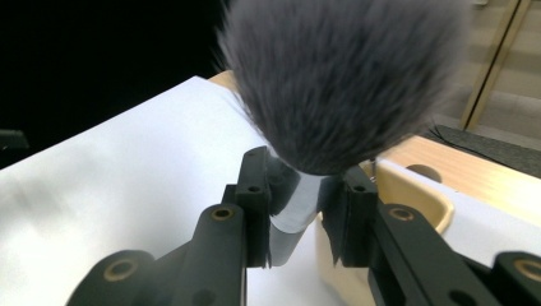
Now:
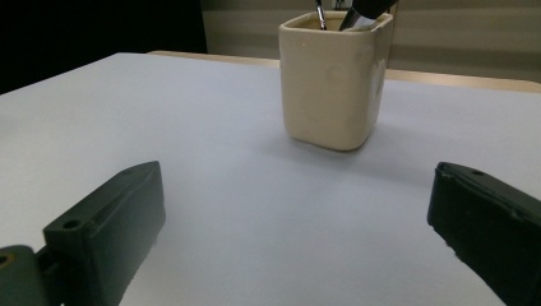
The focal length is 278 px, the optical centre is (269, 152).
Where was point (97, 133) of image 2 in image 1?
[158, 206]
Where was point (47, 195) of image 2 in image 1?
hidden
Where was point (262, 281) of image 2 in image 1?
out of view
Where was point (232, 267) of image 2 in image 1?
out of view
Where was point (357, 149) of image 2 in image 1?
out of view
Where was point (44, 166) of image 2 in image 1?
[115, 241]
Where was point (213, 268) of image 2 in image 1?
out of view
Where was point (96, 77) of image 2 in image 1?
[171, 114]
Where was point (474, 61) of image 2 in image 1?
out of view
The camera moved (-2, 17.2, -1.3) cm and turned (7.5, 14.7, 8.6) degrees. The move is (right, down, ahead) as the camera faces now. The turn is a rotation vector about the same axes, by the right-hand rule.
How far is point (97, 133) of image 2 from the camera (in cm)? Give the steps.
Same point in image 1: (158, 206)
Lens distortion: small
With the camera's turn undone = (158, 206) rotated by (-7.5, -14.7, -8.6) degrees = (71, 282)
Shift in y = 282 - 133 = 149 px
Pixels from centre = 282 - 152 = 130 px
Depth = (focal length * move down - pixels from centre * move ahead) / shift = (278 * 17.2 - 130 * (-1.3)) / 149 = (4781.6 - (-169)) / 149 = 4950.6 / 149 = 33.2 cm
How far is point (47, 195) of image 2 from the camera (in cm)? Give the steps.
Same point in image 1: hidden, so can't triangulate
Depth ≈ 24.5 cm
